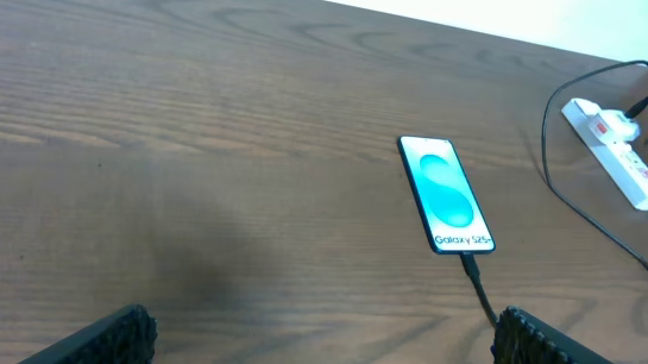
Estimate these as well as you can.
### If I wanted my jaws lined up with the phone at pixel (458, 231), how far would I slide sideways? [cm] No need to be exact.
14 centimeters right.

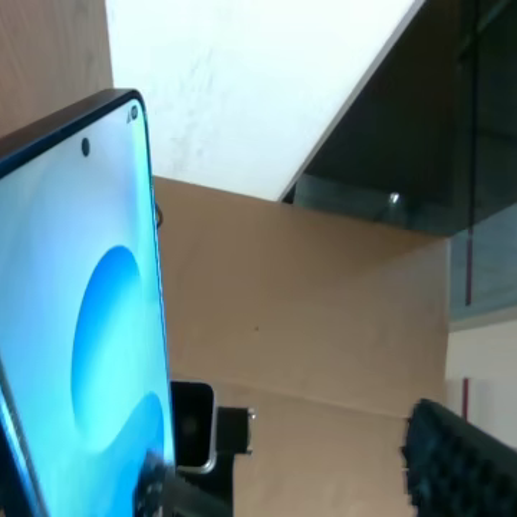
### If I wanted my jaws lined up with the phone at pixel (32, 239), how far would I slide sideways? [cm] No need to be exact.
3 centimeters left.

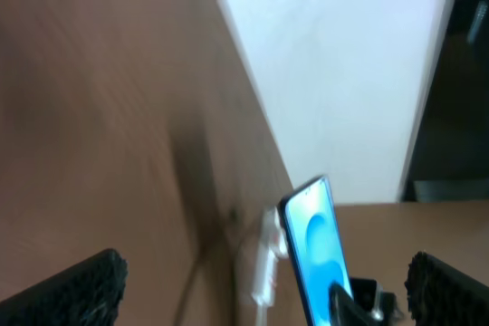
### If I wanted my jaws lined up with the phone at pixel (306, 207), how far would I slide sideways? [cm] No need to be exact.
3 centimeters right.

